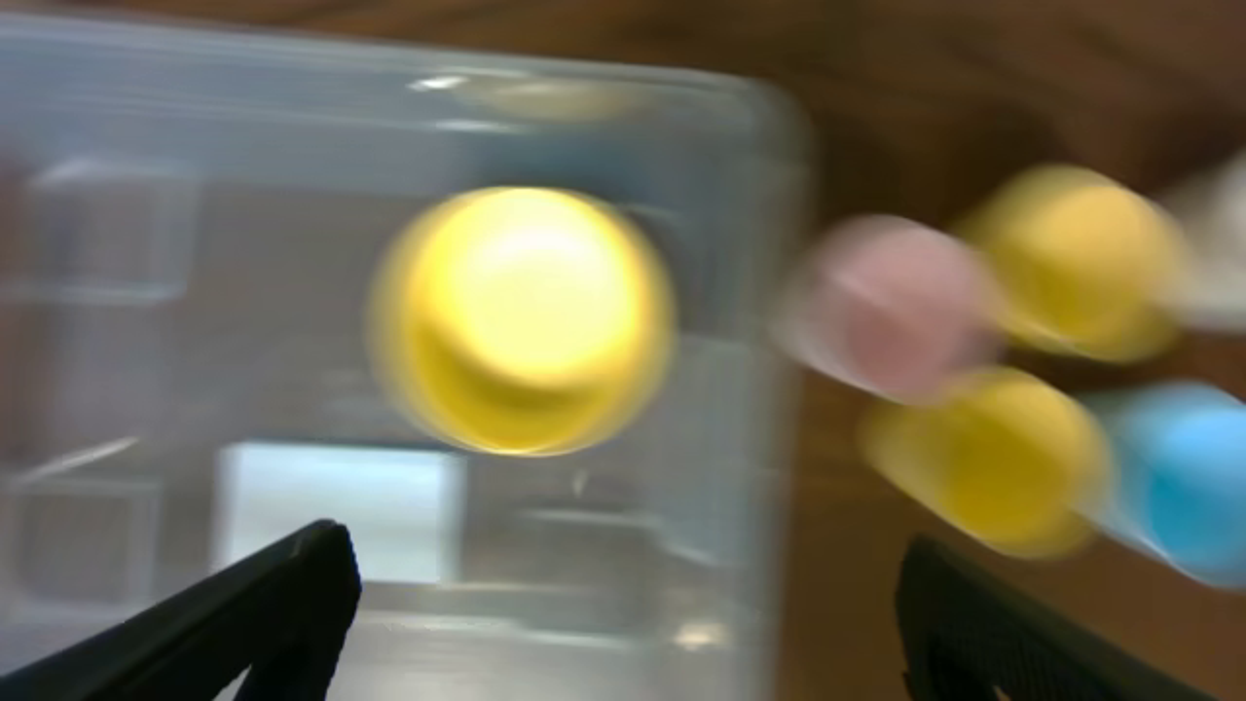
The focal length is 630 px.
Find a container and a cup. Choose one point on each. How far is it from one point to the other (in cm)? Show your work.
Container: at (197, 256), depth ~ 34.6 cm
Cup: at (522, 316), depth ~ 29.7 cm
Gap in the image plane ~ 19.1 cm
Depth gap = 34.6 - 29.7 = 4.9 cm
Distance = sqrt(gap in the image plane**2 + depth gap**2) = sqrt(19.1**2 + 4.9**2) = 19.7 cm
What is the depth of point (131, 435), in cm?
34.2
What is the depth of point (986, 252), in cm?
29.3
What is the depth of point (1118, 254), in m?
0.292
